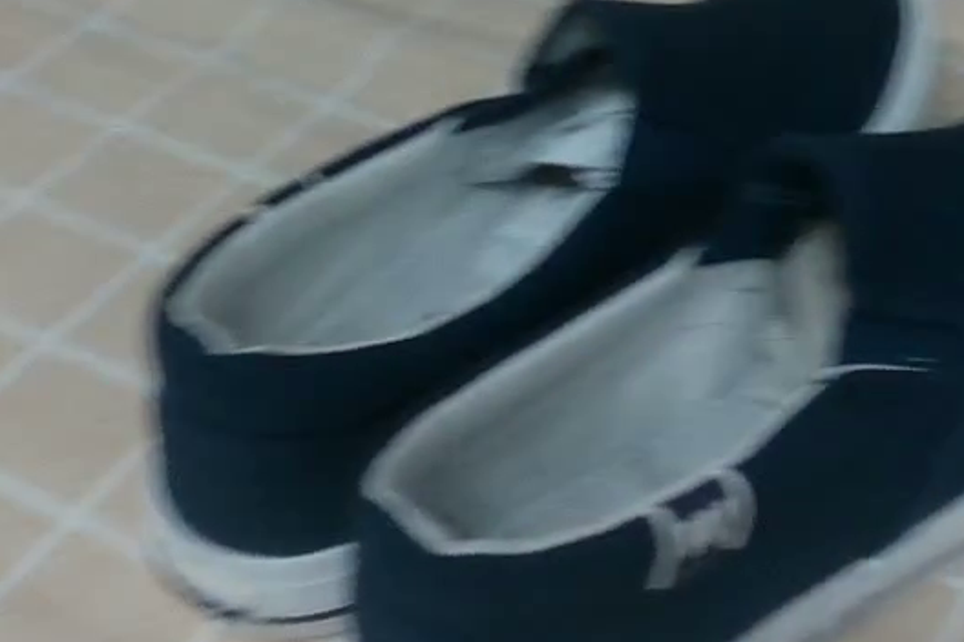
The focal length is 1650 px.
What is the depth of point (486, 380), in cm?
34.7
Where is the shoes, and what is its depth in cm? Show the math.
Location: (687, 292)
Endpoints: (511, 88), (854, 616)
Apparent size = √((854 − 511)² + (616 − 88)²) = 630 px
Actual size ≈ 15.1 cm
Depth = focal length × actual size ÷ apparent size = 1650 × 15.1 ÷ 630 = 39.5 cm
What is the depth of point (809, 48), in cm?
45.0
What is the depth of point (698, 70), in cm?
40.4
